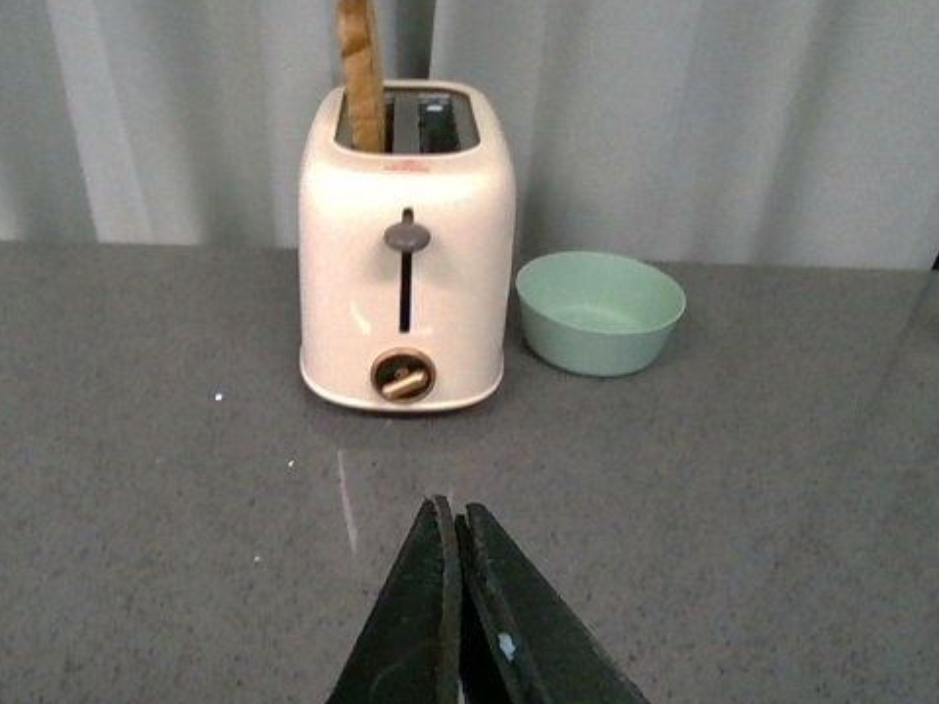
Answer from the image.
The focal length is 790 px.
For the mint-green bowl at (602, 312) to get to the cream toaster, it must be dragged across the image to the left.
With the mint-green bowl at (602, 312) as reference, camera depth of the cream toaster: closer.
